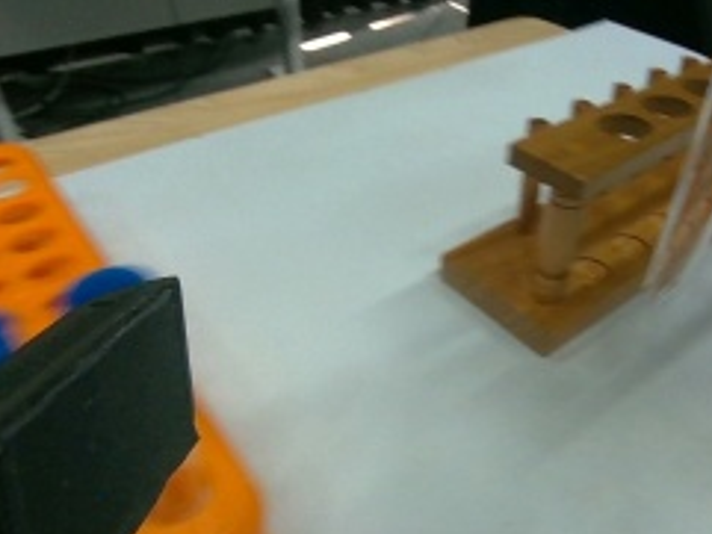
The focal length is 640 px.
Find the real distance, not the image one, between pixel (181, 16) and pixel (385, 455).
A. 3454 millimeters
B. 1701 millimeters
B. 1701 millimeters

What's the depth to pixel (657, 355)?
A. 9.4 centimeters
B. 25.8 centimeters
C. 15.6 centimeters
B. 25.8 centimeters

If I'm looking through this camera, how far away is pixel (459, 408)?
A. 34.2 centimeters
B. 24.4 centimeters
B. 24.4 centimeters

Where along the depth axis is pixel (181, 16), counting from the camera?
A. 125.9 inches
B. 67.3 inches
B. 67.3 inches

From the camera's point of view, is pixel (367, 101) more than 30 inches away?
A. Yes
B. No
B. No

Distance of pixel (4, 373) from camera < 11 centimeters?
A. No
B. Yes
B. Yes

